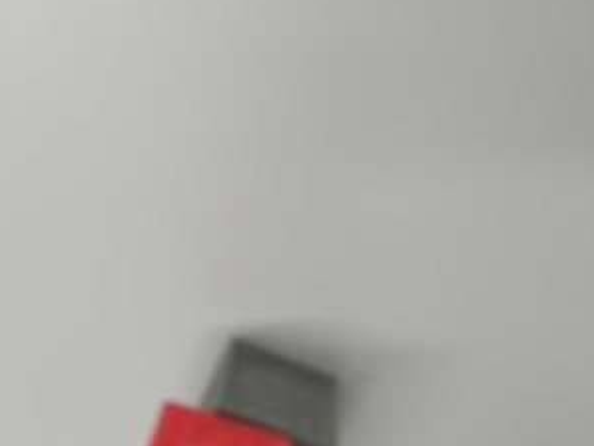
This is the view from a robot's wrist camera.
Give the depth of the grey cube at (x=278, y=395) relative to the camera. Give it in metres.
0.444
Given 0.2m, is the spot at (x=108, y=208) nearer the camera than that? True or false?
False
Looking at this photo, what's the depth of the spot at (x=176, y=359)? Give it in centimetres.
47.0
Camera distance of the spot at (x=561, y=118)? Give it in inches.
16.3
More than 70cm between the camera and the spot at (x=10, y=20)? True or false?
False
